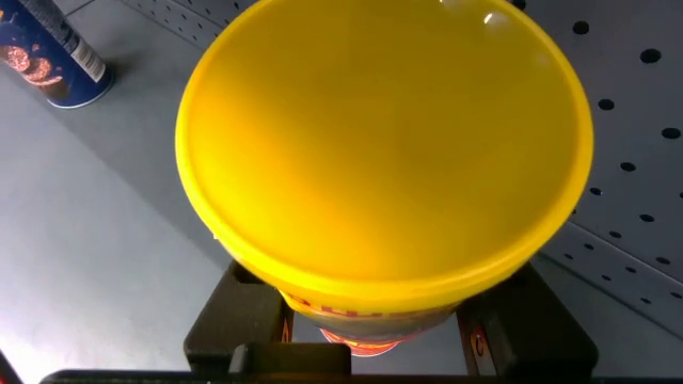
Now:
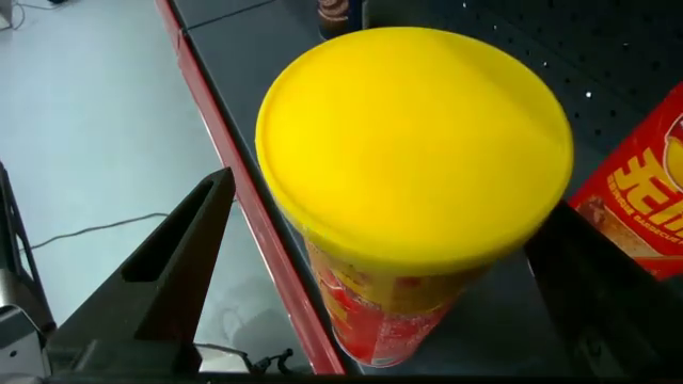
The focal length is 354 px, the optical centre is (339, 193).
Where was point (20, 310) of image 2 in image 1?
out of view
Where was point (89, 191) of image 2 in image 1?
out of view
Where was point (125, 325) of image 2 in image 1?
on the gripper
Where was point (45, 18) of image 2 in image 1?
out of view
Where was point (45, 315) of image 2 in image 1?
out of view
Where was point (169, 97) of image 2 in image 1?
out of view
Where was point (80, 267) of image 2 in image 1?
out of view
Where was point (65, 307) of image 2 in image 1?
out of view
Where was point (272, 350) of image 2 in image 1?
out of view
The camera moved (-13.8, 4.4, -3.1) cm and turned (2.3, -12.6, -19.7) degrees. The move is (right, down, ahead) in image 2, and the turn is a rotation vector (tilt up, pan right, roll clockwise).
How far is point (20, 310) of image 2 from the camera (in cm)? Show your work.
In image 1: out of view, so can't triangulate
Depth by eye: about 37.4 cm
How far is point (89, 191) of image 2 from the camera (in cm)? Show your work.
In image 1: out of view, so can't triangulate
Depth by eye: about 144.7 cm
